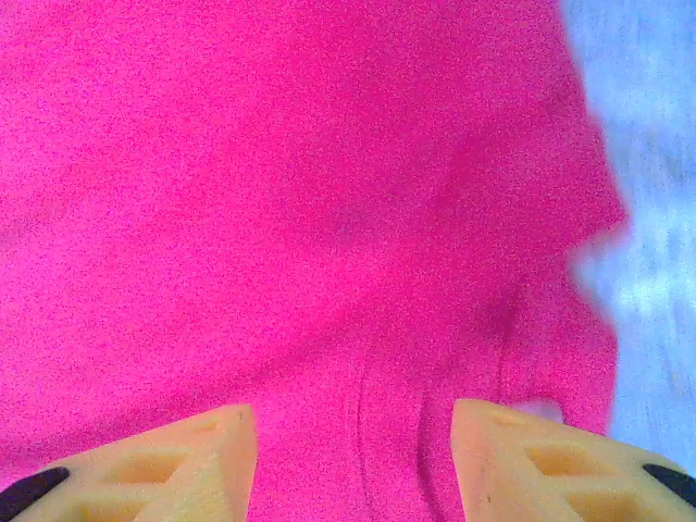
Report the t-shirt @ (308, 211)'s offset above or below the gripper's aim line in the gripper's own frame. up 1.1in
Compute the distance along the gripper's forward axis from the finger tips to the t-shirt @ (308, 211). 2.3in
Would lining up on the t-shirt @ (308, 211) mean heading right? no
